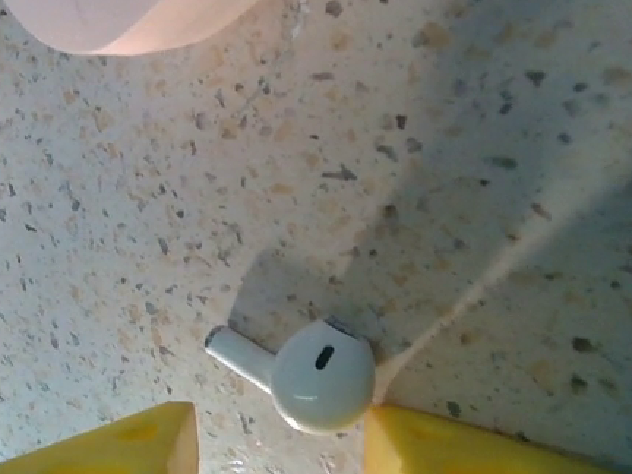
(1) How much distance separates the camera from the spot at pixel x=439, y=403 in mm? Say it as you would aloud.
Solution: eighty-six millimetres
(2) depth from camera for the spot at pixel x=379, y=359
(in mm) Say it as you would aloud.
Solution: eighty-nine millimetres
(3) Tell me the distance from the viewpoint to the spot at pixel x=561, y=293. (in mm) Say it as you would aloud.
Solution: seventy-two millimetres
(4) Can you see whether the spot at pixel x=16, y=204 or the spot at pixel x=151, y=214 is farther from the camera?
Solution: the spot at pixel x=16, y=204
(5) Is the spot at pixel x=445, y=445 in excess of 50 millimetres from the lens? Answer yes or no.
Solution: yes
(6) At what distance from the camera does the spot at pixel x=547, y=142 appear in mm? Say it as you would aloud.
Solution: sixty-seven millimetres
